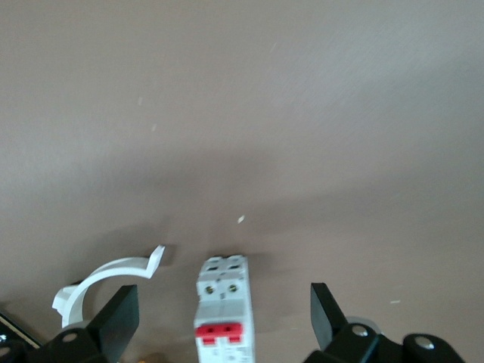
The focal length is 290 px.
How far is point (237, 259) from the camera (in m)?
0.246
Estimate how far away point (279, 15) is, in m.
0.217
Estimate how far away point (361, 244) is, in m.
0.249
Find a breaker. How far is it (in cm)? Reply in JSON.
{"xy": [224, 319], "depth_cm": 19.4}
